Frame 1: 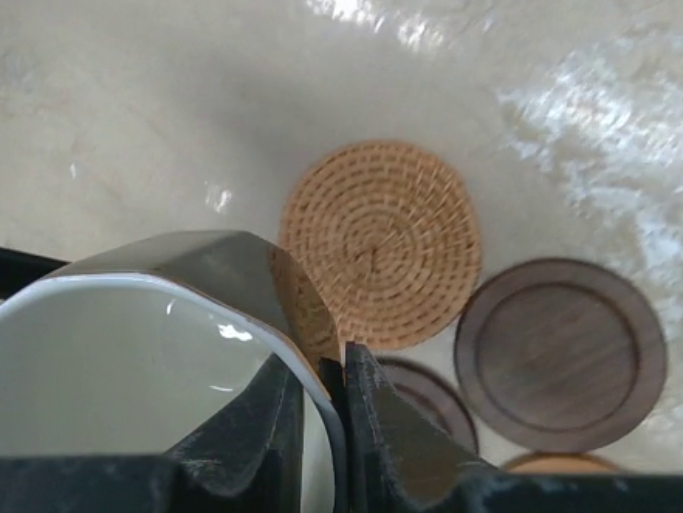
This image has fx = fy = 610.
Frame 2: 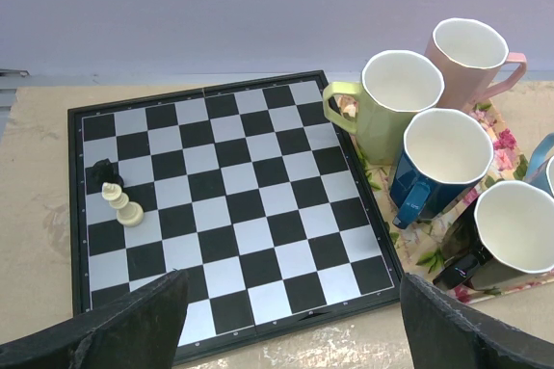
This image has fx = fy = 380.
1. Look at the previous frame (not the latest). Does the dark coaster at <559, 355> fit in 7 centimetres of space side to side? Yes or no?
No
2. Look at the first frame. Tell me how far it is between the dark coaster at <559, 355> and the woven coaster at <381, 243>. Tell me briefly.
approx 9.4 centimetres
